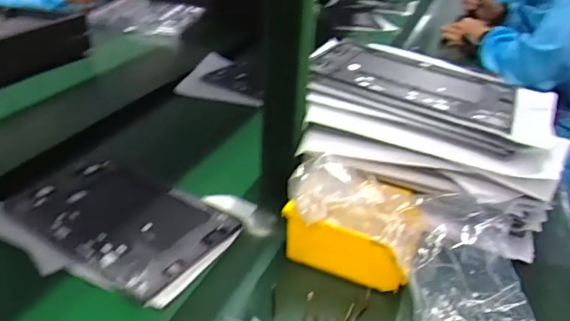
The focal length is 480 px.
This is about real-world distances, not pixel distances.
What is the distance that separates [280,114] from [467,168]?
0.213m

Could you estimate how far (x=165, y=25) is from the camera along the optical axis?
126.4 centimetres

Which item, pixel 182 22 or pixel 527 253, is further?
pixel 182 22

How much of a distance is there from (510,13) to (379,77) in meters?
0.954

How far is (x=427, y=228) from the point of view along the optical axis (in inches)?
20.93

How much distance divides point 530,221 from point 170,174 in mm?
454

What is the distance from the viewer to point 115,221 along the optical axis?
58.1cm

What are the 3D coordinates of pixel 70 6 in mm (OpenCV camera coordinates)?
(-600, -431, 1338)

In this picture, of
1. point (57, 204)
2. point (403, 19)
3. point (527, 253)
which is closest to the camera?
point (527, 253)

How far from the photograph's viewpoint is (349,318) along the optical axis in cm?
47.0

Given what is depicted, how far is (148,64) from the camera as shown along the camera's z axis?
124.1cm

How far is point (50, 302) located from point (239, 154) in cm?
31.2

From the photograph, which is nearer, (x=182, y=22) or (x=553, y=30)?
(x=553, y=30)

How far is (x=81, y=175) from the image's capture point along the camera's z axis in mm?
657

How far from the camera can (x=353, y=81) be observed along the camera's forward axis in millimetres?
592

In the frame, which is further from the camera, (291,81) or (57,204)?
(57,204)

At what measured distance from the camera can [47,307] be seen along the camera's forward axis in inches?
18.79

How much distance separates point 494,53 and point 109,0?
1.056 metres

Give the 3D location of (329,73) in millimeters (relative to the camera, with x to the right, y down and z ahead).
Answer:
(55, -107, 588)

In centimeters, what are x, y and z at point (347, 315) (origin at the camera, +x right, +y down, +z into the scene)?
(6.1, 15.3, 47.3)

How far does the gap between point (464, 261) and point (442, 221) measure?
4.6cm

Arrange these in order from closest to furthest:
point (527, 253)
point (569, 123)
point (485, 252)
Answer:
point (485, 252) → point (527, 253) → point (569, 123)

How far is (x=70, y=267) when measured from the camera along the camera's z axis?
1.677ft
